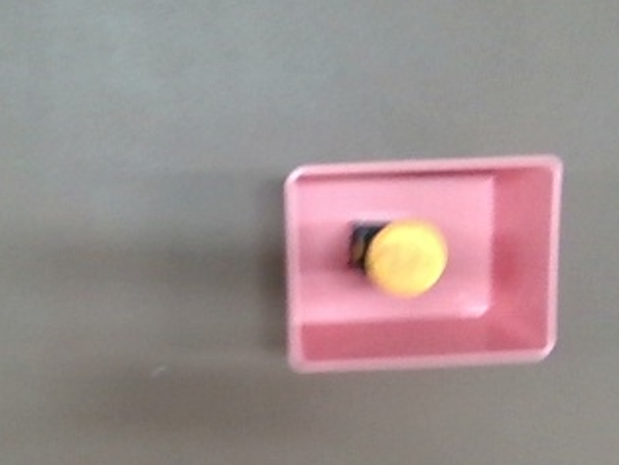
**Question:** Jaw opening for the yellow button at (407,257)?
**Answer:** 4.1 centimetres.

